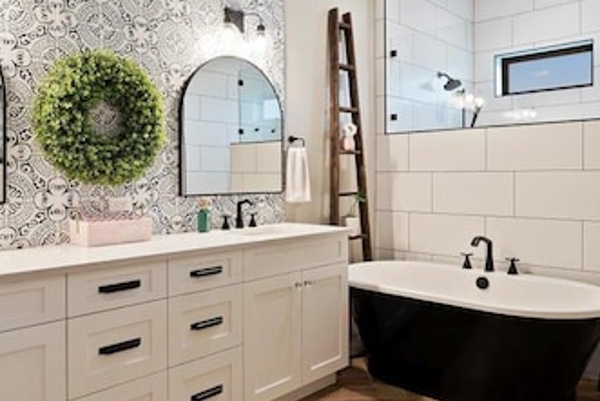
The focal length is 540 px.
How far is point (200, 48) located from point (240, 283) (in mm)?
1283

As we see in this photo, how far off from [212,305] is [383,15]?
2567 millimetres

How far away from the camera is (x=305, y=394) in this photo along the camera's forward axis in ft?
9.52

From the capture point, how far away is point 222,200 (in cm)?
297

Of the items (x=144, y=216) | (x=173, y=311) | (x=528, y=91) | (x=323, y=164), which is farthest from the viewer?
(x=528, y=91)

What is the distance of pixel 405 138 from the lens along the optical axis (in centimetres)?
385

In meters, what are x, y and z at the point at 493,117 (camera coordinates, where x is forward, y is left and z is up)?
(3.58, -1.31, 0.57)

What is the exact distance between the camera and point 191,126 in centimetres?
280

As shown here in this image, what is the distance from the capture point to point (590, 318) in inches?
94.8

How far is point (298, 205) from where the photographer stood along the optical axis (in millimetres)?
3404

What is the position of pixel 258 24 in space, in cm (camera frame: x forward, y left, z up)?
(310, 25, 104)

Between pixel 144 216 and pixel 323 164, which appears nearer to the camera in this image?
pixel 144 216

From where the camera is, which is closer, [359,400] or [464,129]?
[359,400]

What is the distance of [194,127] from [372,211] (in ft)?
5.41

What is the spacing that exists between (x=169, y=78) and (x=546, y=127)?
2.23 meters

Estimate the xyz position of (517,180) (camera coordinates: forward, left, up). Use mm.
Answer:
(3335, -1358, 132)

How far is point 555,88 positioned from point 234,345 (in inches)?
132

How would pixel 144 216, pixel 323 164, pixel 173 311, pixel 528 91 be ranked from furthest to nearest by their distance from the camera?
pixel 528 91, pixel 323 164, pixel 144 216, pixel 173 311

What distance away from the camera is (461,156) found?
358cm

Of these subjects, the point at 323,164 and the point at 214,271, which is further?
the point at 323,164

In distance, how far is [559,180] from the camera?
3.17m

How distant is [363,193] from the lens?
3.66 metres

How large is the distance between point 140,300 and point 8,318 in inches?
18.1
